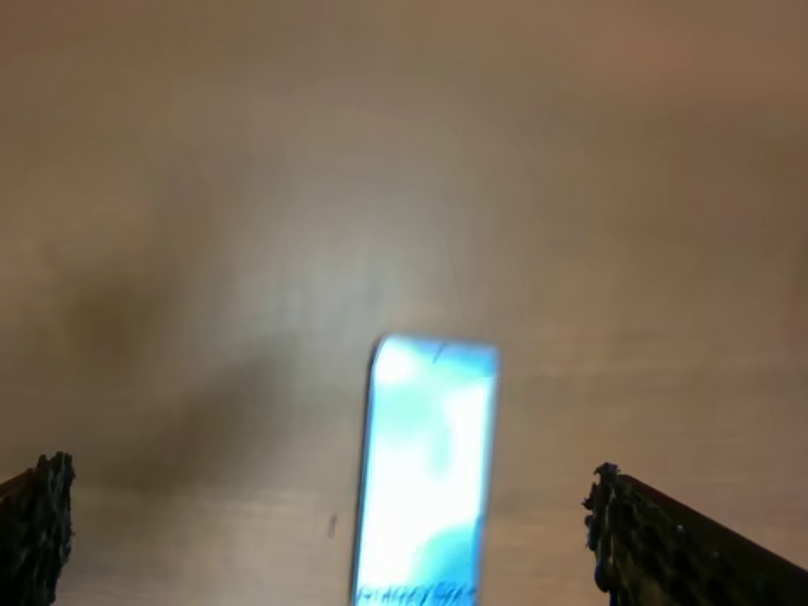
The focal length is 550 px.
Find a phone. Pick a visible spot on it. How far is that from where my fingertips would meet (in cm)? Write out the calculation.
Where the fingertips would meet: at (331, 497), depth: about 9.5 cm
Phone: at (433, 377), depth: about 32.4 cm
Forward = object depth - fingertip depth = 32.4 - 9.5 = 22.9 cm
Right of the fingertips: about 5.8 cm
Down from the fingertips: about 1.0 cm
Total distance = sqrt(forward^2 + right^2 + down^2) = sqrt(22.9^2 + 5.8^2 + 1.0^2) = 23.6 cm
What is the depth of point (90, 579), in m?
0.291
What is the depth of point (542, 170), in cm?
35.4
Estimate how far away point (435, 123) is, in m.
0.342
